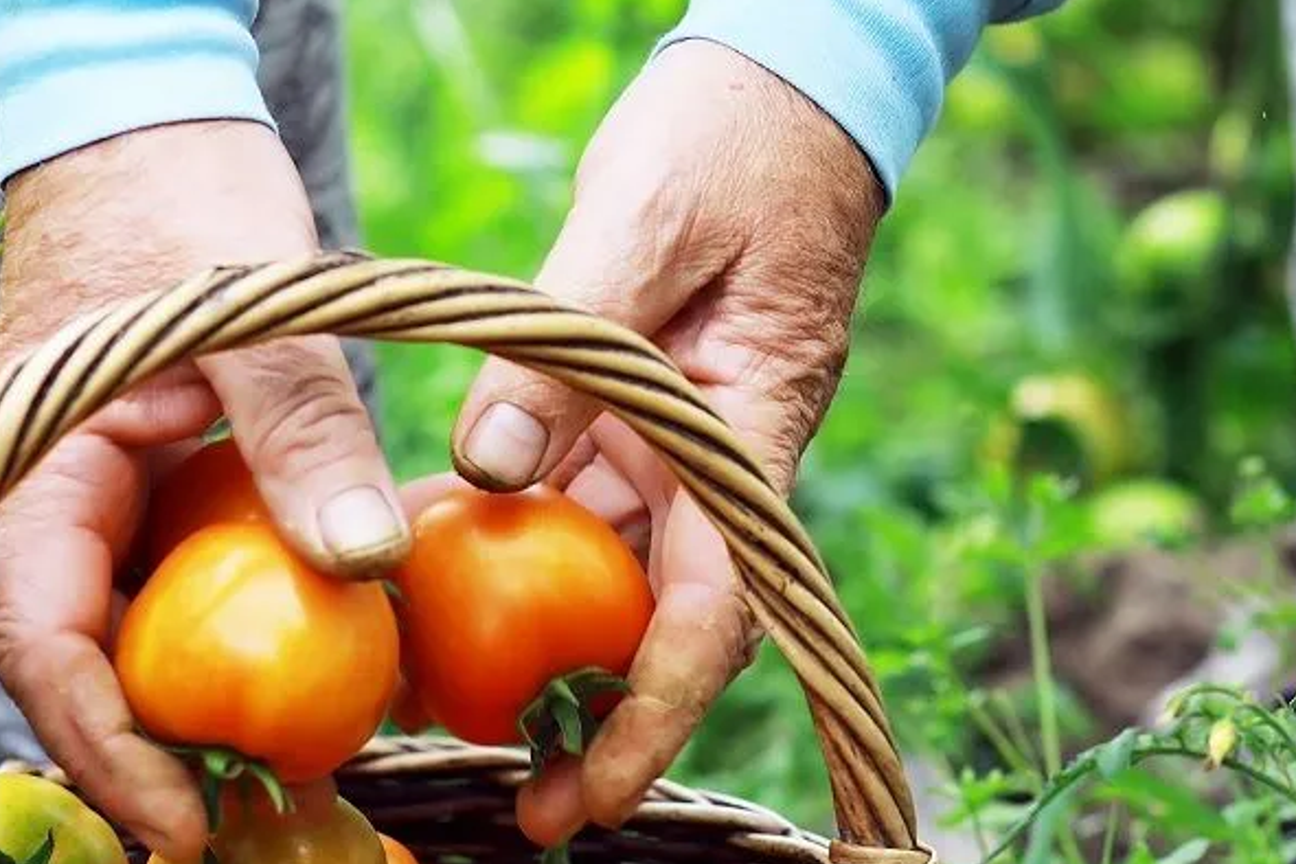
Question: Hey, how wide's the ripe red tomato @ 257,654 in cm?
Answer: 6.9 cm

